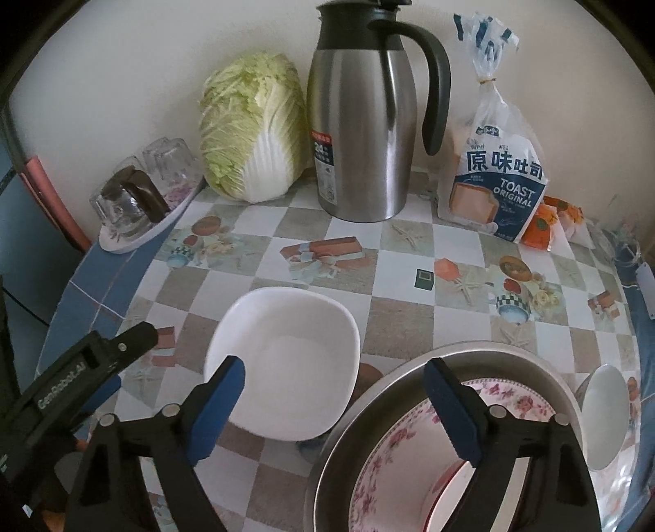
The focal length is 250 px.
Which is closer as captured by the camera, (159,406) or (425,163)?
(159,406)

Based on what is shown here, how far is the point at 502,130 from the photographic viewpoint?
17.9 centimetres

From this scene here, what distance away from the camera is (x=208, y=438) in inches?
2.72

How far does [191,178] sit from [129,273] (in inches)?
8.54

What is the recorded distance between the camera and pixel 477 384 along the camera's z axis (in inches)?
5.85

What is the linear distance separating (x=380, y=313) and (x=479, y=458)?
193 millimetres

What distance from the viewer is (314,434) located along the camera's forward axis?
13.7cm

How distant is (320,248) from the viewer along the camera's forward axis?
0.295 m

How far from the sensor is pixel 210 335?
243mm

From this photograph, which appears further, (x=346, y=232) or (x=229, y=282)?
(x=346, y=232)

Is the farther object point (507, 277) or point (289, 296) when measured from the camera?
point (507, 277)

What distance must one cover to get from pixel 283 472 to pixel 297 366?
10.0cm

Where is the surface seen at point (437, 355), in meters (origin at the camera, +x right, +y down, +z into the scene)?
(0.075, 0.047, 0.162)

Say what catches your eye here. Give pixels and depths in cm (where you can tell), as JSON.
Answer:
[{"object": "rose-patterned plate", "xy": [409, 463], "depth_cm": 14.3}, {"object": "red-rimmed white plate", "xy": [450, 483]}, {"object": "large steel basin", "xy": [528, 368], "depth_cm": 14.7}, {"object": "white square bowl", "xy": [287, 360], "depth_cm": 22.6}, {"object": "cabbage", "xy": [254, 127], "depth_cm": 22.4}, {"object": "checked tablecloth", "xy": [409, 246], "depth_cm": 28.7}]

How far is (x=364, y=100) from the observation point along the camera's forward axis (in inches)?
7.63

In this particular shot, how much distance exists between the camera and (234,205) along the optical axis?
1.158 feet

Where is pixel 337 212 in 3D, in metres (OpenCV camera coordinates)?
(0.007, -0.098, 0.315)

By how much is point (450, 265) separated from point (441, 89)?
0.192 metres
